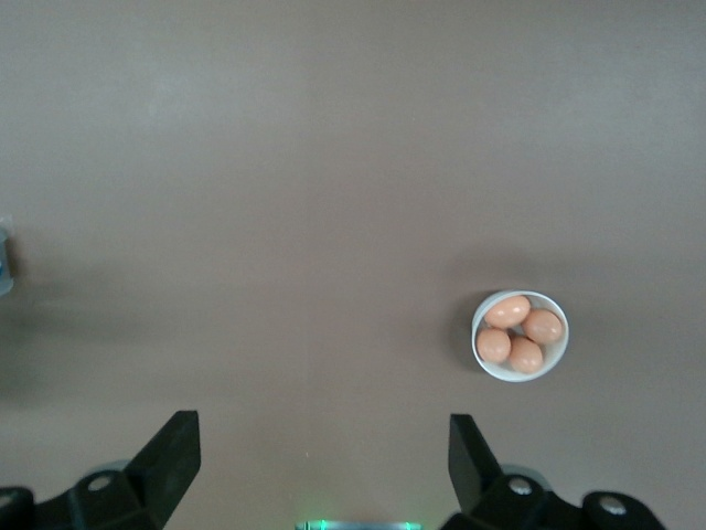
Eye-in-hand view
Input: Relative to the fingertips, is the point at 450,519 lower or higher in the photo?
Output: Lower.
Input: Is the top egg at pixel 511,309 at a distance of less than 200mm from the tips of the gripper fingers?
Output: No.
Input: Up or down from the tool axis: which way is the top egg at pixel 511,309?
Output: Down.
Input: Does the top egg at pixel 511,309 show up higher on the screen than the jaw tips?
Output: Yes.
